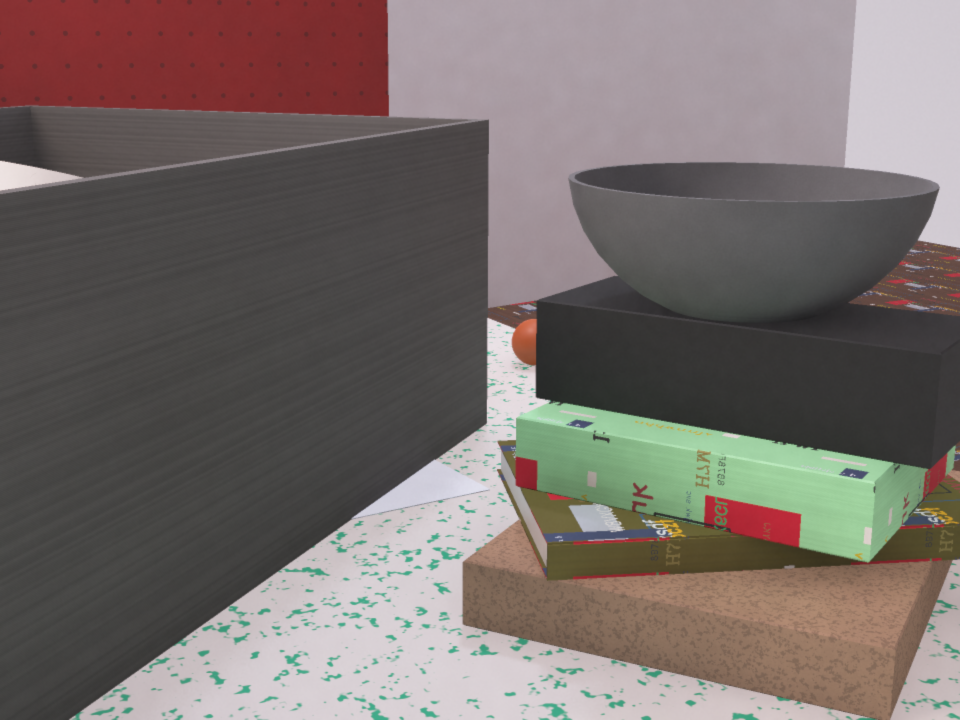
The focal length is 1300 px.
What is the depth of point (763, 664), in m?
0.562
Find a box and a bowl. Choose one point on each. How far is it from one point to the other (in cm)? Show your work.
Box: pixel (759, 372), depth: about 61.7 cm
Bowl: pixel (751, 237), depth: about 57.0 cm
Gap across the image: about 6.1 cm
Depth gap = 61.7 - 57.0 = 4.7 cm
Distance = sqrt(gap across the image^2 + depth gap^2) = sqrt(6.1^2 + 4.7^2) = 7.7 cm
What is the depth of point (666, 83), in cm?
492.4
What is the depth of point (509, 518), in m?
0.769
